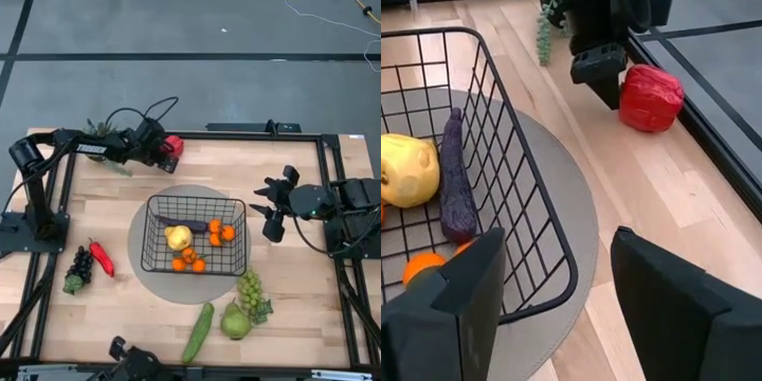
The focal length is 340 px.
The image puts the dark purple vegetable near (455, 181) at a depth of 32 cm.
From the lens, the spot at (534, 252) is about 35 cm away.
The distance between the lens and the spot at (737, 247) is 41 cm.
The yellow fruit near (401, 168) sits 30 cm from the camera.
The camera's distance to the spot at (642, 359) comes out to 9 cm.
The range from the camera to the spot at (592, 308) is 33 cm.
